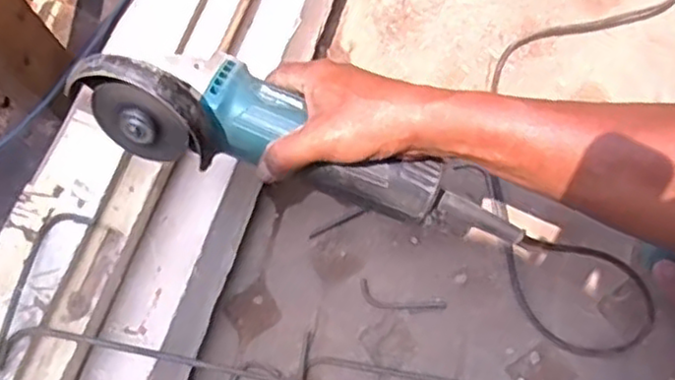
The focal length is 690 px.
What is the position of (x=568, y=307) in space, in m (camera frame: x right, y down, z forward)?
(0.234, 0.119, 0.703)

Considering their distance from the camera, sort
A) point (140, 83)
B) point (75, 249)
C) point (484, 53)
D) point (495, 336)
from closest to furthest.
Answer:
point (140, 83), point (75, 249), point (495, 336), point (484, 53)

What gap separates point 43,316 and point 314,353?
0.259m

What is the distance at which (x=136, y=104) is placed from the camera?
487mm

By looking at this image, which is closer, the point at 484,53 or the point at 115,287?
the point at 115,287

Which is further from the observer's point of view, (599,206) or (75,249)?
(75,249)

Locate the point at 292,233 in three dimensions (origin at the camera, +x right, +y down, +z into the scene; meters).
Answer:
(-0.049, 0.048, 0.763)

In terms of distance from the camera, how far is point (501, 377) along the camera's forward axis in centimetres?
68.6

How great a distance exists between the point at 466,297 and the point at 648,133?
344 millimetres

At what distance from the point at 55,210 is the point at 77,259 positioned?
0.050 m

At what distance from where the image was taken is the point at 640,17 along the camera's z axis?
0.810 metres

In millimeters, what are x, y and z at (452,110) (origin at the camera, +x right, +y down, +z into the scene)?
(74, -51, 451)

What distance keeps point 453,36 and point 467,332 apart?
13.76 inches

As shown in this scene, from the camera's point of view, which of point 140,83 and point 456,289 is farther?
point 456,289

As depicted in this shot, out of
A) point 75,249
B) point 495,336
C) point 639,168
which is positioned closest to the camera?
point 639,168

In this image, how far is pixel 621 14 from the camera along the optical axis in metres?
0.809

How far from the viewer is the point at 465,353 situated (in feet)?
2.293

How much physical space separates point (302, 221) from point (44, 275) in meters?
0.269

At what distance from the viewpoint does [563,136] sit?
0.428 meters

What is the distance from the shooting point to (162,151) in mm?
527

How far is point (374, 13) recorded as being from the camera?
85.6 cm

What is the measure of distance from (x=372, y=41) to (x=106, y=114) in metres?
0.412

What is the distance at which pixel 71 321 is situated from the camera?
62.6cm
